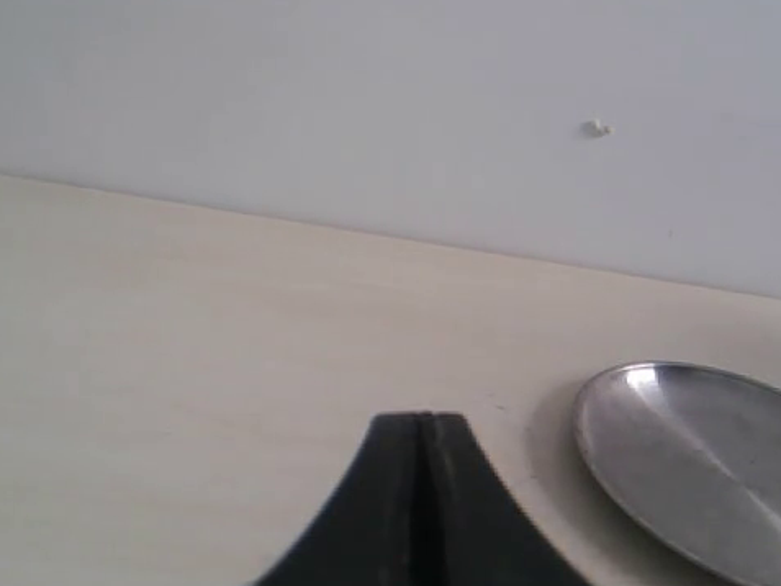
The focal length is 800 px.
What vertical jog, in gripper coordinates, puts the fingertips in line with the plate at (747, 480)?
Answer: 21.8 centimetres down
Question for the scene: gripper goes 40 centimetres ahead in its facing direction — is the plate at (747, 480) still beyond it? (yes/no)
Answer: no
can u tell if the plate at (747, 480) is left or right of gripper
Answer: right
